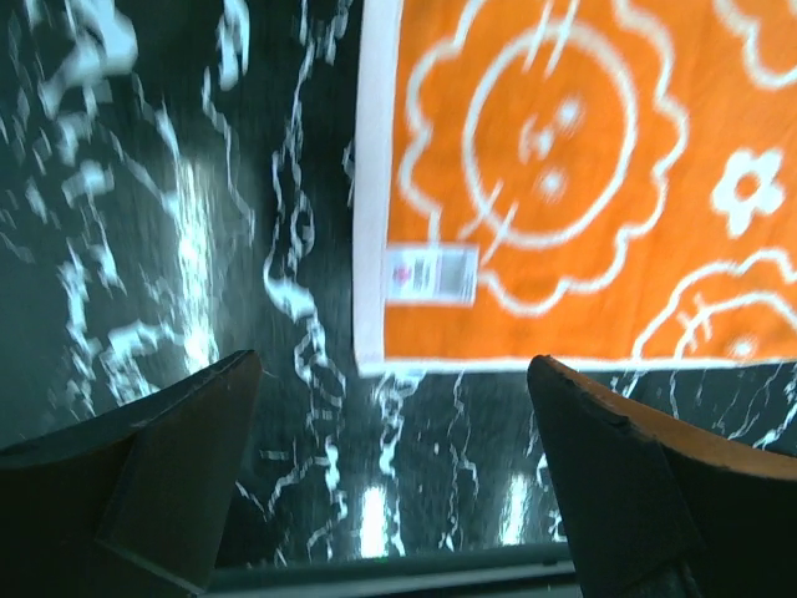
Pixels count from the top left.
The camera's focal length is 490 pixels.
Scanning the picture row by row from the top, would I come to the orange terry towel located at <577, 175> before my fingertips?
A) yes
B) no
A)
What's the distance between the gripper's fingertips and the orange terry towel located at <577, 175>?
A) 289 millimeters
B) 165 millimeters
B)
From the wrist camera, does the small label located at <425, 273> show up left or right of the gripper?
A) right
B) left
A)
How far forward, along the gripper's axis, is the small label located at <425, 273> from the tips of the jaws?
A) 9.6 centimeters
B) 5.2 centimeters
A)
